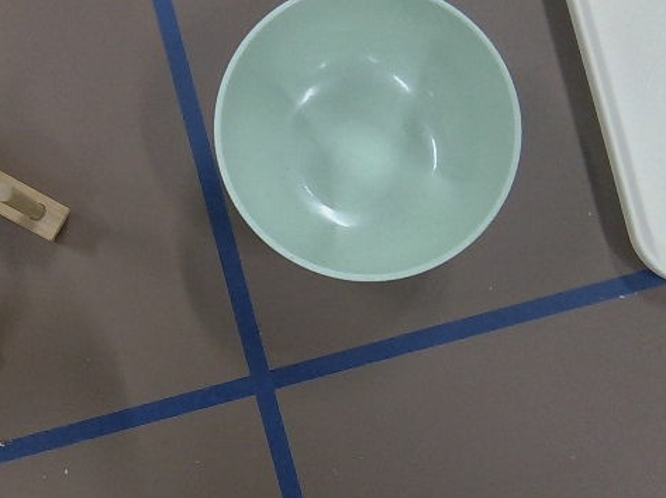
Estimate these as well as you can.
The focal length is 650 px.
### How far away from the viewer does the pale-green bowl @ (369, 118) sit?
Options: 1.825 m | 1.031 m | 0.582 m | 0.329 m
0.329 m

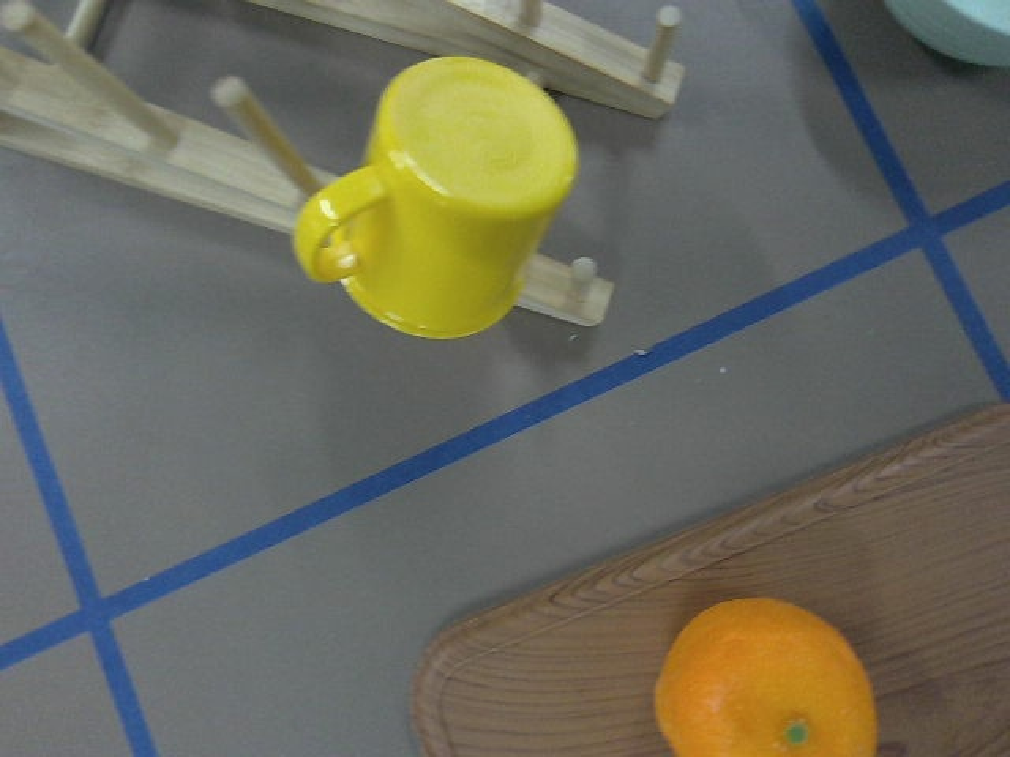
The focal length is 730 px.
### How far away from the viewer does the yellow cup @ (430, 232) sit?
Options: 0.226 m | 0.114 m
0.226 m

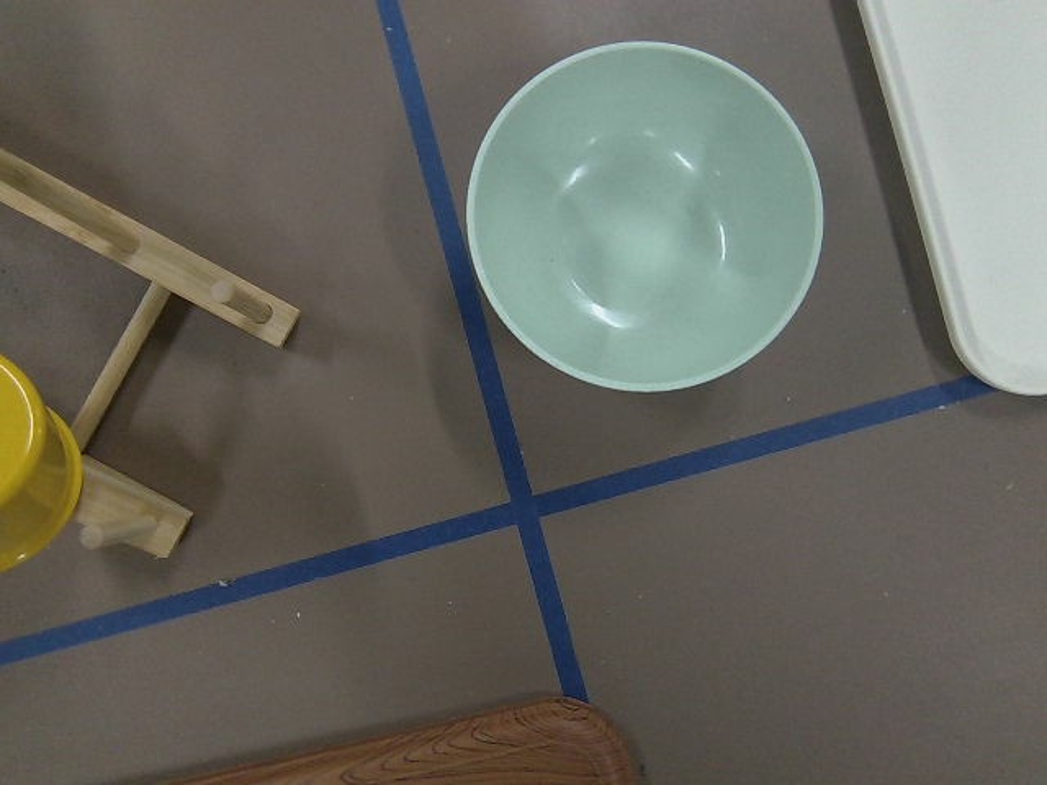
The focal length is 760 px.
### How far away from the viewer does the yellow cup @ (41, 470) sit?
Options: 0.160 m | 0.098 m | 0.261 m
0.261 m

